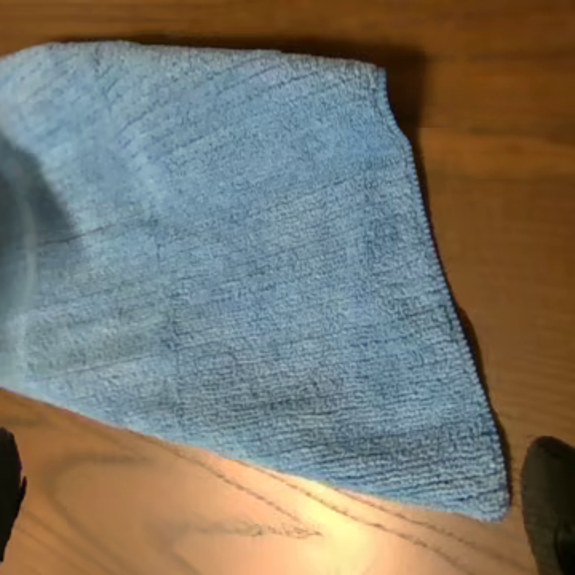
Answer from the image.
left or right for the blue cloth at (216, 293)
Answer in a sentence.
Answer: That's left.
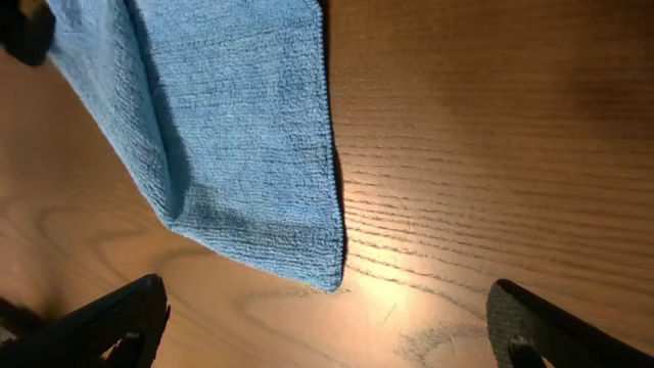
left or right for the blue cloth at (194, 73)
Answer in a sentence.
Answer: That's left.
